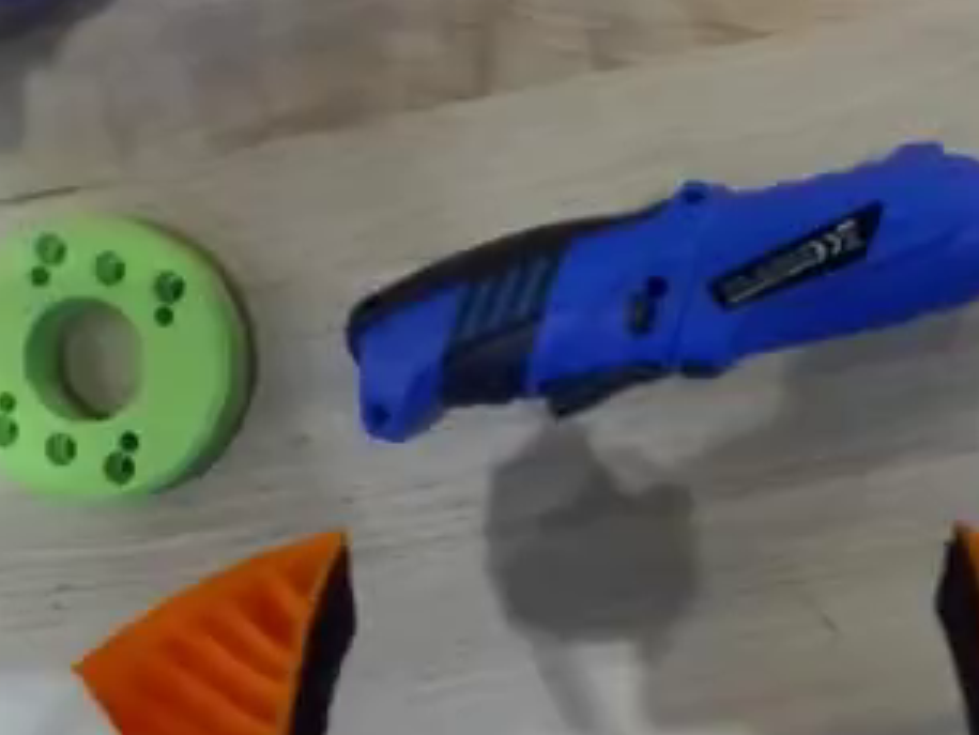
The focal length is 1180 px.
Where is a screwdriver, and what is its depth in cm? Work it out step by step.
Pixel: (704, 264)
Edge pixels: (705, 185), (752, 355)
Size in pixels = sqrt((752 - 705)**2 + (355 - 185)**2) = 176 px
True size ~ 4.6 cm
Depth = focal length * true size / size in pixels = 1180 * 4.6 / 176 = 30.8 cm
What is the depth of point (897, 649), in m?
0.371
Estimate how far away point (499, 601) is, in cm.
37.6
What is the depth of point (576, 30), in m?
0.362
